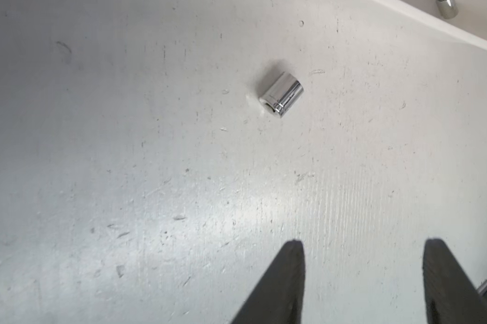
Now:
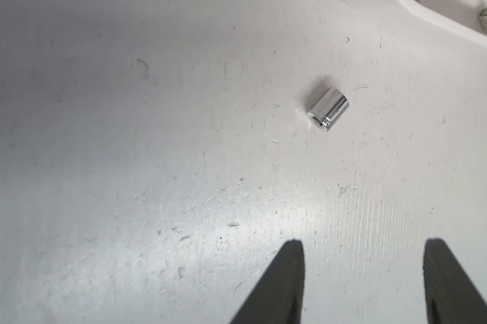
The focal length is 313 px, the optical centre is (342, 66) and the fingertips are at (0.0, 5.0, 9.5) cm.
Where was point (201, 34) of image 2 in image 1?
[135, 14]
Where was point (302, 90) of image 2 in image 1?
[253, 75]
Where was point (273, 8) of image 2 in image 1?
out of view
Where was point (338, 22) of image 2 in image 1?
[291, 4]
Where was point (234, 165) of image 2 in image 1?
[178, 156]
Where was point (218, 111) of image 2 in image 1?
[158, 99]
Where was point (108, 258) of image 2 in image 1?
[31, 261]
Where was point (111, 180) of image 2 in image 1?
[30, 176]
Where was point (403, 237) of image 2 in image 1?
[364, 221]
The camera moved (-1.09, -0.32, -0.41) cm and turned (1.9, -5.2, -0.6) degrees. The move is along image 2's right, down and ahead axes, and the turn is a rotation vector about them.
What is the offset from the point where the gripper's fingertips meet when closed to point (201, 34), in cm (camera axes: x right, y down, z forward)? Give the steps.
In image 1: (135, 14)
Lens distortion: small
Corrected for the turn = (135, 14) rotated by (-1.9, 5.2, 0.6) degrees = (175, 25)
Parallax in x = 175 − 201 = -26 px
Pixels from centre = 175 − 342 = -167 px
Depth = (focal length × move right − pixels from centre × move ahead) ÷ parallax = (313 × (-1.09) − (-167) × (-0.41)) ÷ (-26) = (-341.17 − 68.47) ÷ (-26) = -409.64 ÷ (-26) = 15.8 cm
Right of the camera = (x − centre x) × depth ÷ focal length = (201 − 342) × 15.8 ÷ 313 = -7.1 cm
Down from the camera = (y − centre y) × depth ÷ focal length = (34 − 66) × 15.8 ÷ 313 = -1.6 cm
From the fingertips = (right, down, depth) − fingertips = (-7.1, -1.6, 15.8) − (0.0, 5.0, 9.5) = (-7.1, -6.6, 6.3) cm
If I closed now, would that point be between the fingertips? no
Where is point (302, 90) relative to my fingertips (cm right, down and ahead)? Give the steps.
In image 1: (253, 75)
Lens distortion: small
Corrected for the turn = (253, 75) rotated by (-1.9, 5.2, 0.6) degrees = (283, 84)
Parallax in x = 283 − 302 = -19 px
Pixels from centre = 283 − 342 = -59 px
Depth = (focal length × move right − pixels from centre × move ahead) ÷ parallax = (313 × (-1.09) − (-59) × (-0.41)) ÷ (-19) = (-341.17 − 24.19) ÷ (-19) = -365.36 ÷ (-19) = 19.2 cm
Right of the camera = (x − centre x) × depth ÷ focal length = (302 − 342) × 19.2 ÷ 313 = -2.5 cm
Down from the camera = (y − centre y) × depth ÷ focal length = (90 − 66) × 19.2 ÷ 313 = 1.5 cm
From the fingertips = (right, down, depth) − fingertips = (-2.5, 1.5, 19.2) − (0.0, 5.0, 9.5) = (-2.5, -3.5, 9.7) cm
If I closed now, would that point be between the fingertips? no
